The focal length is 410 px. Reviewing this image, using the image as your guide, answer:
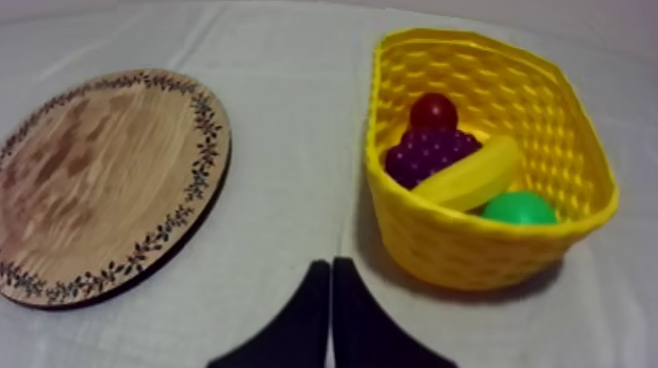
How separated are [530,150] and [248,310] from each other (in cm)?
28.6

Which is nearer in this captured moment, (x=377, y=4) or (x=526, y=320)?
(x=526, y=320)

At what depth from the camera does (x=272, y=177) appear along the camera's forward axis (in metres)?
0.35

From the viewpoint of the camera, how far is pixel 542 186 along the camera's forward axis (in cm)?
32.3

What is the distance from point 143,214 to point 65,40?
430 mm

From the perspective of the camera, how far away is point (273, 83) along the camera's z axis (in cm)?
44.2

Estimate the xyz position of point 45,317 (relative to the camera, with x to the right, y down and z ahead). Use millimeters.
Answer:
(-226, 105, 253)

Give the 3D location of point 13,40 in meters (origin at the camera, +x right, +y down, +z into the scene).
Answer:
(-0.585, -0.261, 0.549)

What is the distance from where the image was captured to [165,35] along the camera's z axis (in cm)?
51.7

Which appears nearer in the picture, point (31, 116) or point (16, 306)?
point (16, 306)

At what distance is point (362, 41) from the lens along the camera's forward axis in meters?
0.51

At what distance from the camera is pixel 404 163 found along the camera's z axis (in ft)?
1.03

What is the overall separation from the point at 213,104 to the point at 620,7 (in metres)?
0.66

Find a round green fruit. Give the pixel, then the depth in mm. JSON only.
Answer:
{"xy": [520, 208], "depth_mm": 275}

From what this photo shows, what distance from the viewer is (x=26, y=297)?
25.3 cm

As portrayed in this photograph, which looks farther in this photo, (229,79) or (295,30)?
(295,30)

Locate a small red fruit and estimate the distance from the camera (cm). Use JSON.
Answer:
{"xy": [433, 109], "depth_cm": 36.0}

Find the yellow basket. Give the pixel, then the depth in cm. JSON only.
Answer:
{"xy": [476, 250], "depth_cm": 22.7}

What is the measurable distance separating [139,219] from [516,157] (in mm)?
318

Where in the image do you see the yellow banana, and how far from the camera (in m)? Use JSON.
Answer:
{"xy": [470, 176], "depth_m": 0.288}

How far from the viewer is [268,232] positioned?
0.32 meters
